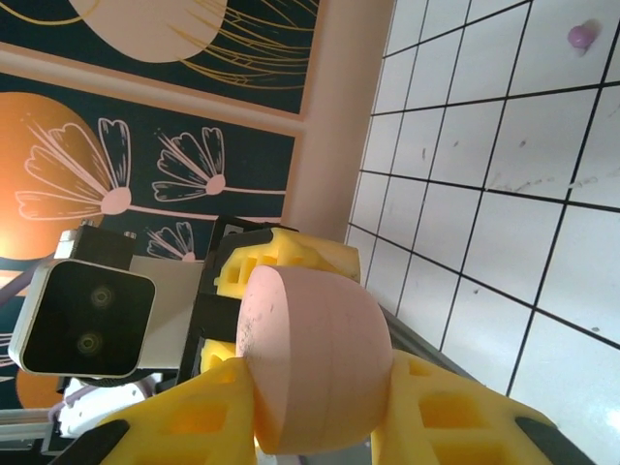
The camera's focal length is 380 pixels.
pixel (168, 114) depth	65.5 cm
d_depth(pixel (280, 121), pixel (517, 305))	35.0 cm
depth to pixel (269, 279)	9.0 cm
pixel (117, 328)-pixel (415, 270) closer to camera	pixel (117, 328)
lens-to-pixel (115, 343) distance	14.9 cm
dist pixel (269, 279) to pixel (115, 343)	9.4 cm
